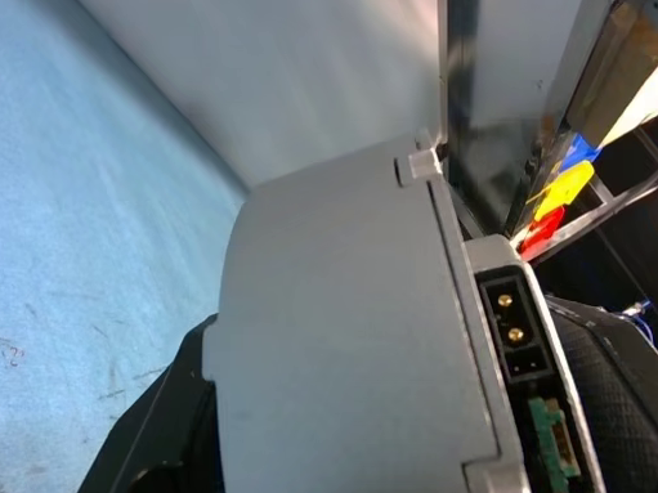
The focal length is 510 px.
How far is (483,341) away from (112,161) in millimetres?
354

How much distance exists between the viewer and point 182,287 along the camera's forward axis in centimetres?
35.3

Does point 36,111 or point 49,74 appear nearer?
point 36,111

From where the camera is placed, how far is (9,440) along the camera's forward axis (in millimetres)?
158

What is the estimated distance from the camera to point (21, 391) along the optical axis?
173mm

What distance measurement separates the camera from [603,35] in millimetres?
513

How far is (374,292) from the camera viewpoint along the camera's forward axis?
0.216 ft

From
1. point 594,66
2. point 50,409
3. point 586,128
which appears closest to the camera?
point 50,409

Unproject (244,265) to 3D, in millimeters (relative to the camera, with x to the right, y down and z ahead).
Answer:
(-12, 3, 73)

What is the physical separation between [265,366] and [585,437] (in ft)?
0.136

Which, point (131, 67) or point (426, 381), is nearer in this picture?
point (426, 381)

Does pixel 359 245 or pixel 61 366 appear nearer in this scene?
pixel 359 245

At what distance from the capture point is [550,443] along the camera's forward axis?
2.45 inches

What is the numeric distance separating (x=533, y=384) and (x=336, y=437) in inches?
1.06

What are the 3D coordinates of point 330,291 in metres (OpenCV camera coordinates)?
(0.000, 0.006, 0.067)

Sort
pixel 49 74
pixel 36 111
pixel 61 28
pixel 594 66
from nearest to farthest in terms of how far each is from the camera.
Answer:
pixel 36 111 → pixel 49 74 → pixel 61 28 → pixel 594 66

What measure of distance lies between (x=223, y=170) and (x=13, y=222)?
50.3 centimetres

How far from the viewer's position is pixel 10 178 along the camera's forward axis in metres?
0.240

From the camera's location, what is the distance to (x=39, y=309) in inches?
8.10

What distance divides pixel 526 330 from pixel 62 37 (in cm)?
44.8

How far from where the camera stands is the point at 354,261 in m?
0.069

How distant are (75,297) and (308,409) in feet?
0.668

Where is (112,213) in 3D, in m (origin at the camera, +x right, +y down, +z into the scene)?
(-0.132, -0.020, 0.317)
